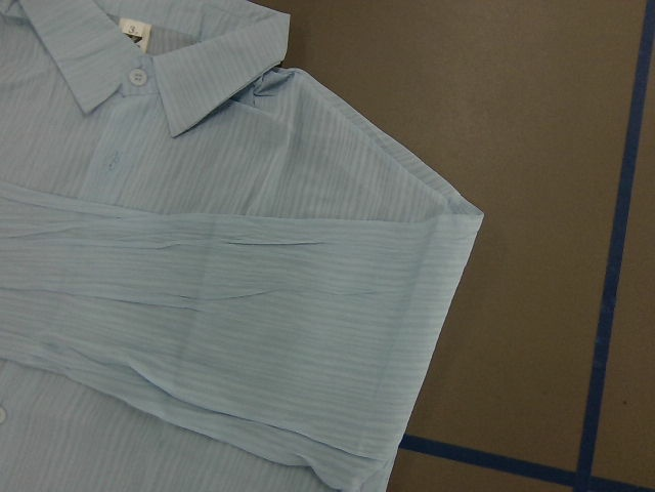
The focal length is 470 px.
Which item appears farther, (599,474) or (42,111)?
(42,111)

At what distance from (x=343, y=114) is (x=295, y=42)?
69mm

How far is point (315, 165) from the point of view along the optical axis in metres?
0.346

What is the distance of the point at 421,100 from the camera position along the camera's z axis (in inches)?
14.02

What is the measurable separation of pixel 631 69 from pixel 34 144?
1.485 feet

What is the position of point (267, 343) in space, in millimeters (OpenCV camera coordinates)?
(-42, 68, 325)

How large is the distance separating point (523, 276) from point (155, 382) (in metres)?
0.265

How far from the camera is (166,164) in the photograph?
34.5 centimetres

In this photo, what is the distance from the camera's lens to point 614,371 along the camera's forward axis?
0.327 metres

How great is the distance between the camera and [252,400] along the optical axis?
318 mm

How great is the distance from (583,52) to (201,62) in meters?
0.291

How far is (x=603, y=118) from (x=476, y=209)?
12.5cm

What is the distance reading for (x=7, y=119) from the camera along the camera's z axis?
1.145 ft

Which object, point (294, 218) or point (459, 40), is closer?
point (294, 218)

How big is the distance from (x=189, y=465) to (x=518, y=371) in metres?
0.230

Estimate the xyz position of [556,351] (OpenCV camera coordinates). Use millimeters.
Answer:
(158, 74, 329)

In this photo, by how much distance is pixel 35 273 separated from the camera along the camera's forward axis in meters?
0.330

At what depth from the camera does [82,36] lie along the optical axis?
355 mm

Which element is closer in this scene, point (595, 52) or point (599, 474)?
point (599, 474)

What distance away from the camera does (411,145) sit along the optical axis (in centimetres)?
35.1

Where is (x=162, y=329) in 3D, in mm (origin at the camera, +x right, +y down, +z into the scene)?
(-114, 58, 325)
